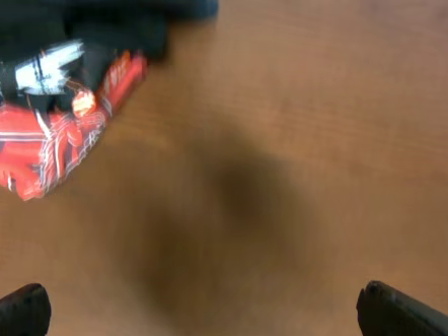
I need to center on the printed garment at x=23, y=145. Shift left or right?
left
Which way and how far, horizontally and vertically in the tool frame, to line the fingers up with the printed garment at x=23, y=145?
left: 0.159m and down: 0.024m
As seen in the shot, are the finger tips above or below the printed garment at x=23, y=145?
below
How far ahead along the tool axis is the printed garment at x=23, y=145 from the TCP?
0.201m
